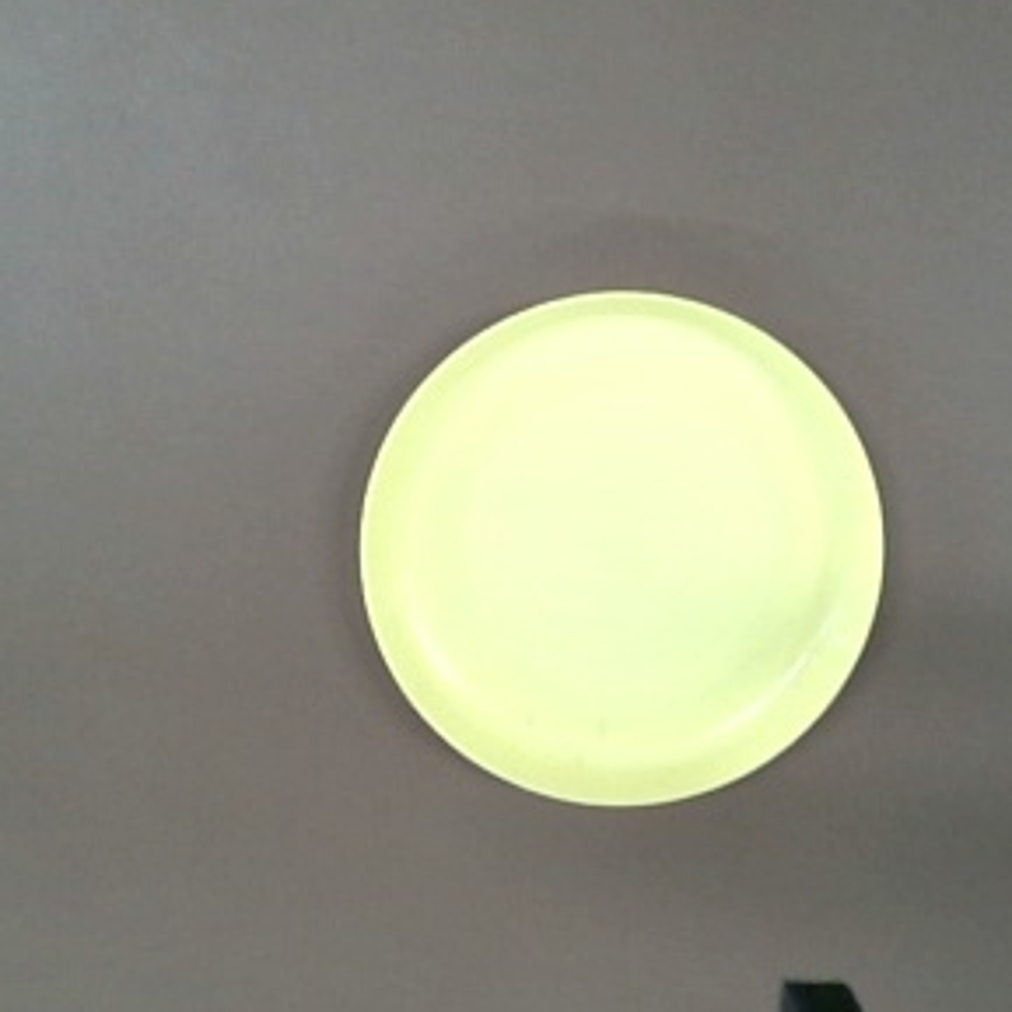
To pick up the yellow plate, how wide is it across? Report lengths in cm. Number only. 18.5
In this picture, how far from the camera is the yellow plate? Report lengths in cm. Number only. 49.3
